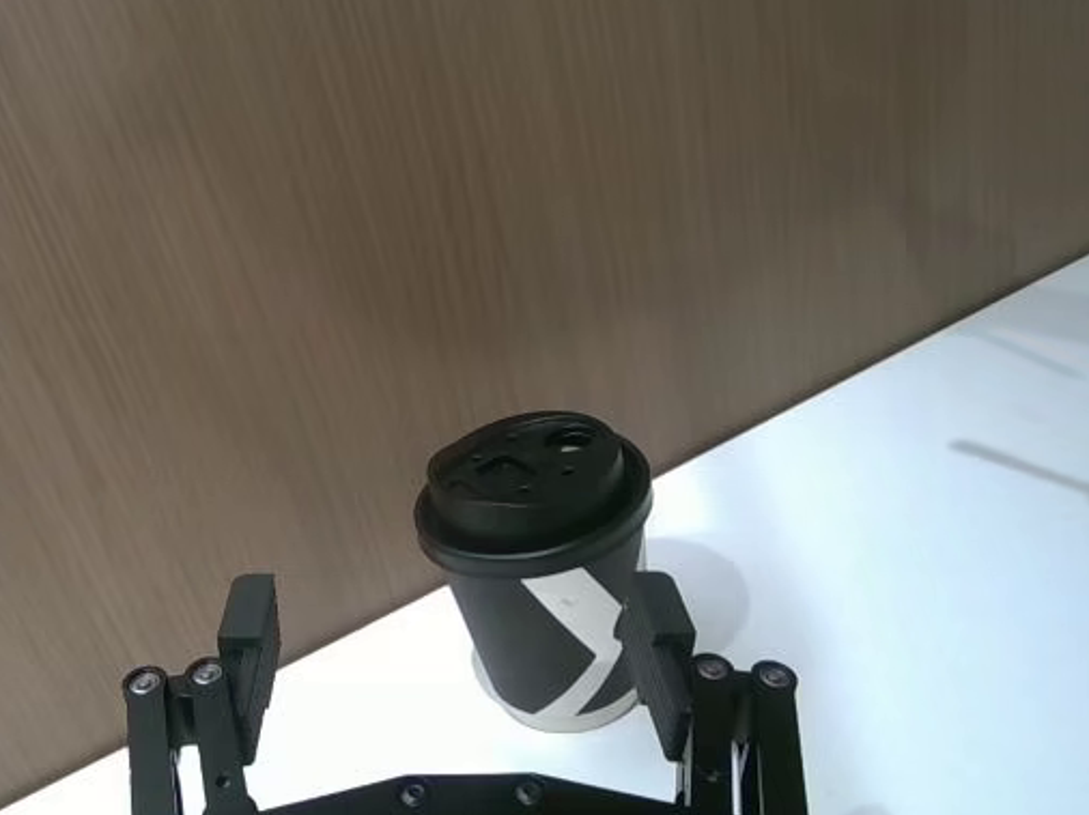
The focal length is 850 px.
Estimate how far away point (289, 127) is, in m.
0.34
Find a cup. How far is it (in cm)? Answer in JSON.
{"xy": [532, 510], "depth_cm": 28.3}
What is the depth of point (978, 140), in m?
0.51
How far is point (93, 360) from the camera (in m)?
0.34
